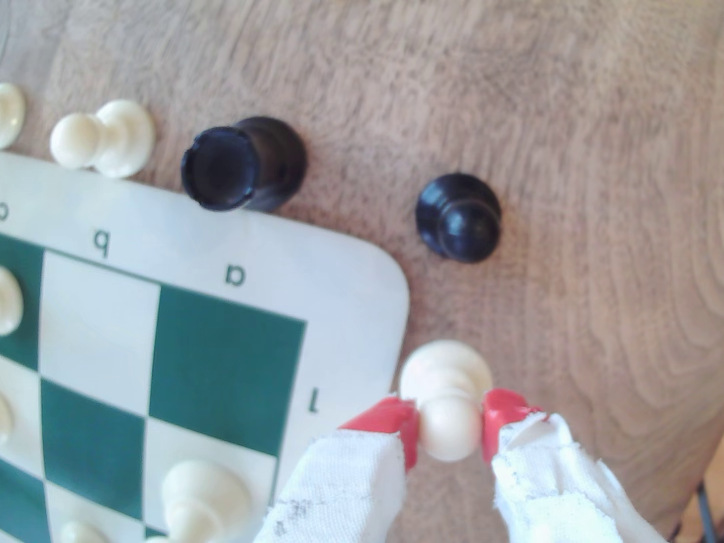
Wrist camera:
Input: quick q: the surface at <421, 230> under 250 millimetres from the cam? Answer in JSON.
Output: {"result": true}
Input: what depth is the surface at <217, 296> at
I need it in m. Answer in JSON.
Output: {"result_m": 0.143}
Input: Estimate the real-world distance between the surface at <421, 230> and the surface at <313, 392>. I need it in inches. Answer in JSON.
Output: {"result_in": 1.8}
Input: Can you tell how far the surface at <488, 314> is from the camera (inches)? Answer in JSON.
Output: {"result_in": 5.5}
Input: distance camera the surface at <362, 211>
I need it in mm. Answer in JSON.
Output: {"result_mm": 138}
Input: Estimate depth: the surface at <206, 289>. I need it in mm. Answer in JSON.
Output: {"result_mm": 143}
